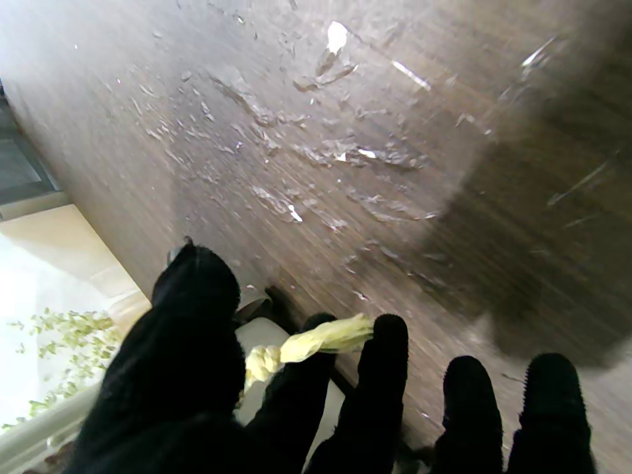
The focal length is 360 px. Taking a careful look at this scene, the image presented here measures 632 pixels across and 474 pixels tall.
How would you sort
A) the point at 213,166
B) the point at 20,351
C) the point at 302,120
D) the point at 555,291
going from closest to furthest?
the point at 555,291 → the point at 302,120 → the point at 213,166 → the point at 20,351

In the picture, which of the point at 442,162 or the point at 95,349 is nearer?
the point at 442,162

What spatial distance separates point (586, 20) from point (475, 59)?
0.03 m

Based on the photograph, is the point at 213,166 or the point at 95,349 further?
the point at 95,349

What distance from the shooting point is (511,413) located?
0.16 metres

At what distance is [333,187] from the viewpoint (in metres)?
0.20

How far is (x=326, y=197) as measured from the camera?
205 mm

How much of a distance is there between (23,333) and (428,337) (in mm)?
487

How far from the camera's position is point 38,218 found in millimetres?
553

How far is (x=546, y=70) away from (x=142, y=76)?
0.29m

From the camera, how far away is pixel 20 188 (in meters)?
0.57

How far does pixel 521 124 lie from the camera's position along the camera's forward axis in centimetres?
12.4

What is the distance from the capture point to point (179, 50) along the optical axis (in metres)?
0.25

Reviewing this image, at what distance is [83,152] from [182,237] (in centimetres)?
21.5

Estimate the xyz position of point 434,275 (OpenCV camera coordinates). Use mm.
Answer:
(58, 19, 172)

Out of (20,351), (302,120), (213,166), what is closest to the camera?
(302,120)

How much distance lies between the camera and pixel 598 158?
0.11m

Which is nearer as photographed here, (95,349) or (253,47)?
(253,47)

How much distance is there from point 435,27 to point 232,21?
0.12m

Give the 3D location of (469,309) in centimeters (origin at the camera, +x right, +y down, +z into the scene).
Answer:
(7.3, 3.5, 16.4)

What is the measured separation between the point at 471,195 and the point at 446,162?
1.7 centimetres

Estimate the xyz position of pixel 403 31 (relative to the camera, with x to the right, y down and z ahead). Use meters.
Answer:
(0.035, -0.080, 0.143)

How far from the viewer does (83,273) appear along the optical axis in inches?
20.37
